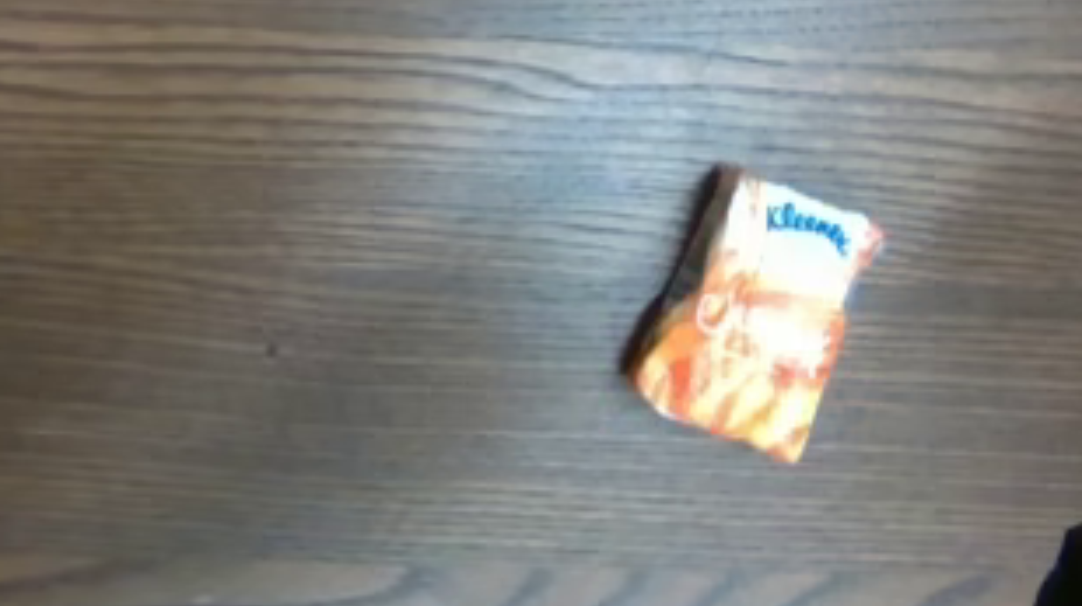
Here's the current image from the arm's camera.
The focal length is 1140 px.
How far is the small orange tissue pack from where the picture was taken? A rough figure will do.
Roughly 13in
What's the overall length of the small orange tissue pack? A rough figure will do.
Roughly 3in
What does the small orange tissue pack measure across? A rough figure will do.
Roughly 2in
